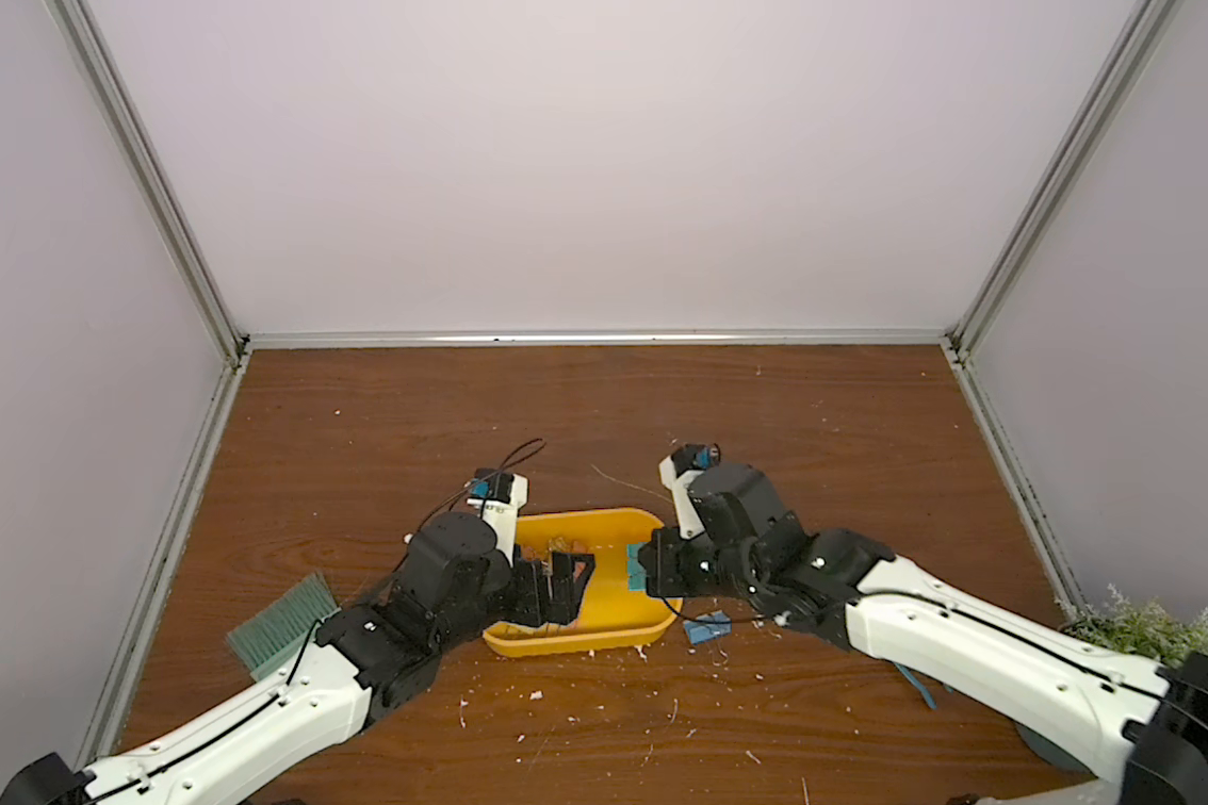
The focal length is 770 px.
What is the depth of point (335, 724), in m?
0.546
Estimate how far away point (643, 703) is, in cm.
87.0
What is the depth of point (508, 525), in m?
0.730
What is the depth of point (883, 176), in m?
1.038
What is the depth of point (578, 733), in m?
0.849
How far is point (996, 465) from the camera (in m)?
1.101
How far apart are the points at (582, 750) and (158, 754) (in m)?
0.487
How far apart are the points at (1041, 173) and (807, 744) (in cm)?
80.4
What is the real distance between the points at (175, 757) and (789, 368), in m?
0.983
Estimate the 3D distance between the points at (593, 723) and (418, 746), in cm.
19.4
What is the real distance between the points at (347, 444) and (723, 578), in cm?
63.6
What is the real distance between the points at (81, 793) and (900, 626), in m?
0.517
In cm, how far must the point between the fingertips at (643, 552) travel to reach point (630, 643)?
14.2
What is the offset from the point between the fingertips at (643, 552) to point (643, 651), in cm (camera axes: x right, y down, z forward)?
0.9, 13.1, 7.9
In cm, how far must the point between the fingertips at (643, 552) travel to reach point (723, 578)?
16.3
